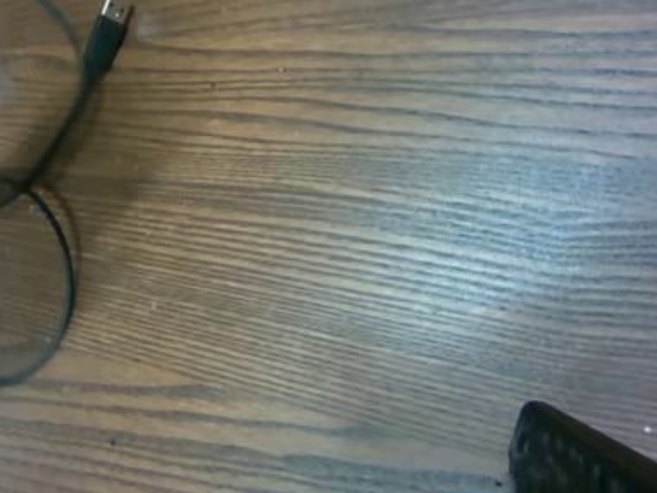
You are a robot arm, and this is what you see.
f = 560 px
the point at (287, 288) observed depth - 24.0 centimetres
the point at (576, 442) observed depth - 8.5 centimetres
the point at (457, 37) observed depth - 22.8 centimetres
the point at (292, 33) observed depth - 24.9 centimetres
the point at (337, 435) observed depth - 22.9 centimetres
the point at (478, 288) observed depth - 21.8 centimetres
